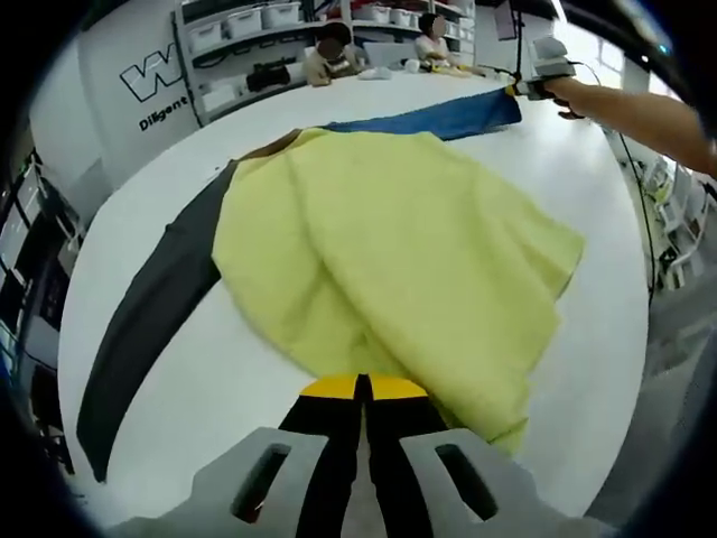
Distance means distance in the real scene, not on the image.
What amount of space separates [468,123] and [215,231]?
414 mm

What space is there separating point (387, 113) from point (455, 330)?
0.433 meters

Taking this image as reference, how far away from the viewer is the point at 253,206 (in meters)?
0.219

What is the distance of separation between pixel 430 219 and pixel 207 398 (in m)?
0.207

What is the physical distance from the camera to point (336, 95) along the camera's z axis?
55.1 cm

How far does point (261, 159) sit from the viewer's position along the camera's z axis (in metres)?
0.277

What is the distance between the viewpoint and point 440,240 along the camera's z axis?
161 mm

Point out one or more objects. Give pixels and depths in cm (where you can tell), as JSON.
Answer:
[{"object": "white bench", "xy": [168, 392]}, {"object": "dark grey sleeve", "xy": [151, 325]}, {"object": "blue sleeve", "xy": [431, 116], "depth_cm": 34.8}, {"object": "garment", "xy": [403, 247], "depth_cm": 15.5}]

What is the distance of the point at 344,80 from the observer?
2.632ft

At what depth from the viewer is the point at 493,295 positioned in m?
0.132

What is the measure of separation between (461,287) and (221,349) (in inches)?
6.42

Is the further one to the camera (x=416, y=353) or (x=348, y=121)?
(x=348, y=121)

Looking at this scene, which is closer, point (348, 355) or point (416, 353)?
point (416, 353)

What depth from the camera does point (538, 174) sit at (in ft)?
0.798

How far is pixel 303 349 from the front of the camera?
131 millimetres

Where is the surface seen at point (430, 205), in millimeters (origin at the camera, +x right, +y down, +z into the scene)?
(55, -52, 186)

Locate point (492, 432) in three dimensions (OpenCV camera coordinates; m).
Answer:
(0.060, 0.075, 0.079)

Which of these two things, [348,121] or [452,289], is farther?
[348,121]
